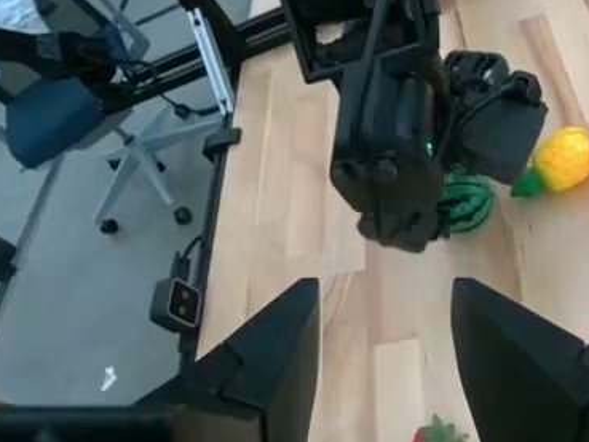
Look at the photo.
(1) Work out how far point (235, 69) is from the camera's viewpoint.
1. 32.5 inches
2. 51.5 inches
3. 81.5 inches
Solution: 1.
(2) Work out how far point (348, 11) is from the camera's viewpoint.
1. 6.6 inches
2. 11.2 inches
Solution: 2.
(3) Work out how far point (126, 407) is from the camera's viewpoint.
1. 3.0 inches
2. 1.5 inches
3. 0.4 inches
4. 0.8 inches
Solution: 2.
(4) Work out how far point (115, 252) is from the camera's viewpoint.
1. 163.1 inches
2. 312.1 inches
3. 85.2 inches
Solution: 3.
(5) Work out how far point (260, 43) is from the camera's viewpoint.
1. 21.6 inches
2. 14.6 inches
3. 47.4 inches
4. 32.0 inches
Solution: 4.
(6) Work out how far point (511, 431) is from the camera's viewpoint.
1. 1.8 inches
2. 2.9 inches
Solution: 2.
